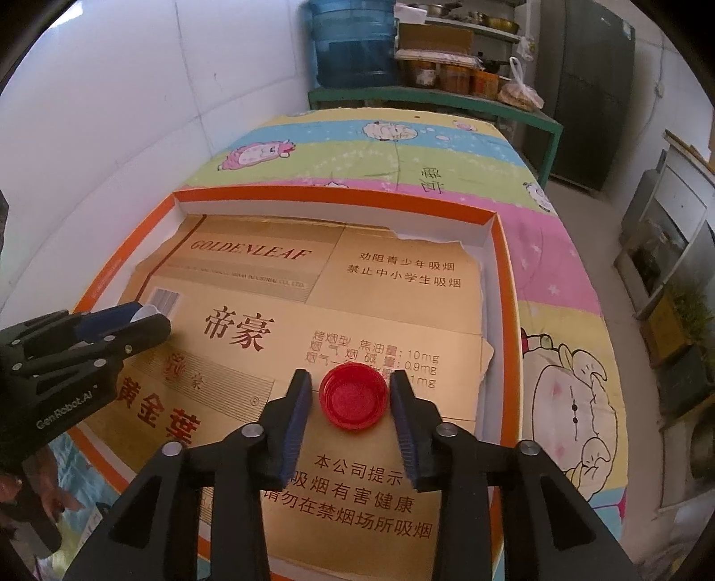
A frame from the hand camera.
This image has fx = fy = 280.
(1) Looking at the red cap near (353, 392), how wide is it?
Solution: 29 mm.
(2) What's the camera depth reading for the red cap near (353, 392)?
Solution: 116 mm.
